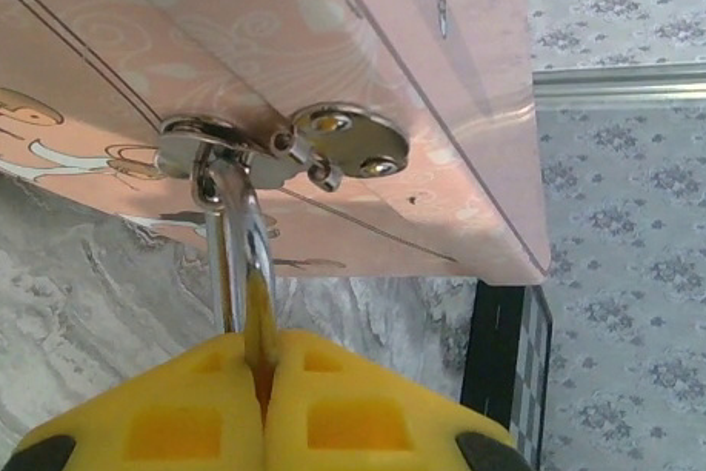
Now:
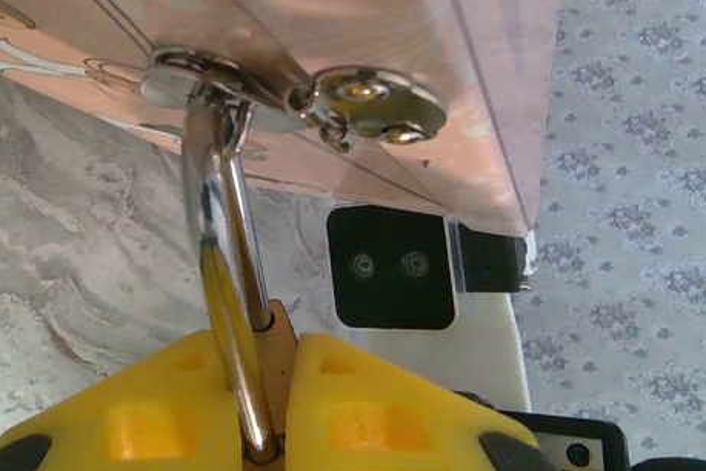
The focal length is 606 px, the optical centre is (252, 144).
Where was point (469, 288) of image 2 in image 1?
hidden
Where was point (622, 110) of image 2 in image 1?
[646, 255]
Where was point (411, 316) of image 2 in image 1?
hidden
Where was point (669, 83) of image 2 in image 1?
[692, 227]
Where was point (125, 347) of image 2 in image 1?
out of view
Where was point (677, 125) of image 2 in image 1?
out of view
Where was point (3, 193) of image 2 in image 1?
out of view
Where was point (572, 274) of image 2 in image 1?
[620, 442]
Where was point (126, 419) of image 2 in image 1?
moved
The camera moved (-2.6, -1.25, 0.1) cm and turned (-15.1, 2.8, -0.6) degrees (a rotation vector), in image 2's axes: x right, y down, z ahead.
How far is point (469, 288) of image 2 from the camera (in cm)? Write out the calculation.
Same point in image 1: hidden, so can't triangulate
Depth by eye ≈ 19.2 cm
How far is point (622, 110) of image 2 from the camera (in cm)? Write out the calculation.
Same point in image 1: (646, 255)
Lens distortion: small
Without the rotation = (646, 255) rotated by (15.1, -2.8, 0.6) degrees = (600, 97)
Parallax in x = 600 - 622 = -22 px
Pixels from centre = 600 - 252 = 348 px
Depth = (focal length * move right - pixels from centre * move ahead) / parallax = (606 * (-2.6) - 348 * 0.1) / (-22) = (-1575.6 - 34.8) / (-22) = -1610.4 / (-22) = 73.2 cm
